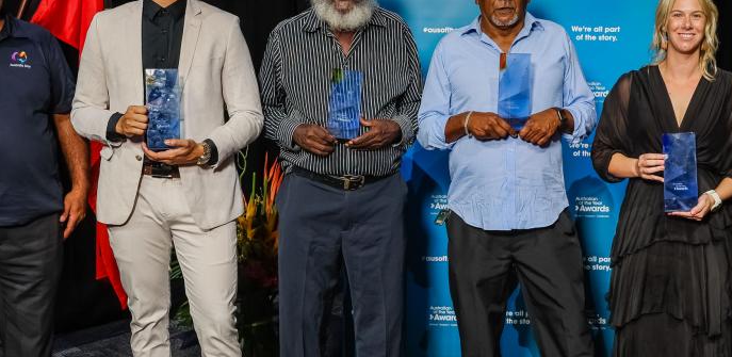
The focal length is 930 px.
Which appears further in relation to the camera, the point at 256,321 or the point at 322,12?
the point at 256,321

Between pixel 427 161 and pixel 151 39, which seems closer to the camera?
pixel 151 39

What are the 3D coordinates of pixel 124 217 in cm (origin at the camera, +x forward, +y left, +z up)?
(290, 74, -12)

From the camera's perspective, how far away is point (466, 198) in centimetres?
302

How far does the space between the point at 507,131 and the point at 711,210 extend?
661 millimetres

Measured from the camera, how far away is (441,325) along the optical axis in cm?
398

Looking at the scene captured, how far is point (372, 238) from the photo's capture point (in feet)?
10.2

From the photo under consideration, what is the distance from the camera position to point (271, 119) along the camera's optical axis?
10.4 ft

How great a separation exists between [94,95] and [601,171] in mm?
1620

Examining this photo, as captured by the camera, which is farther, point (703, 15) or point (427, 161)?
point (427, 161)

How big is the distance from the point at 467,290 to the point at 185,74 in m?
1.14

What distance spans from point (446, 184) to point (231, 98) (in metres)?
1.16

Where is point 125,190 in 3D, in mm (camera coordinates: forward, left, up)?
(2902, 736, -35)

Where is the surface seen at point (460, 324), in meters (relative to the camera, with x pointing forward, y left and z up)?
(3.14, -0.32, -0.49)

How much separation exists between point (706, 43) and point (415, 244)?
1567 millimetres

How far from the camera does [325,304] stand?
3189 mm

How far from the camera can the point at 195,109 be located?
289 centimetres

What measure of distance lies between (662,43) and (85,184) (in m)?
1.97

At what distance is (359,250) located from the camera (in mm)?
3112

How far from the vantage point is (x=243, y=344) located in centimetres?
415

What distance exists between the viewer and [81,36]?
4344 millimetres
